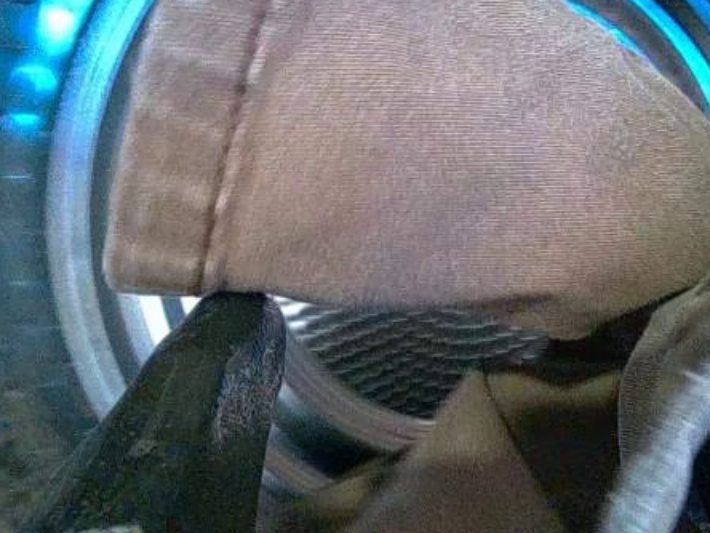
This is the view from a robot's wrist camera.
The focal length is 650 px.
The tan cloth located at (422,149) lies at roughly 3 in from the camera.
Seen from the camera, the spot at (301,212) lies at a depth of 3 in.
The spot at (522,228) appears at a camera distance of 4 in.
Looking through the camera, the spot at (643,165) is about 4 in away.
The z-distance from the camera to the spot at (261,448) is 3 in.
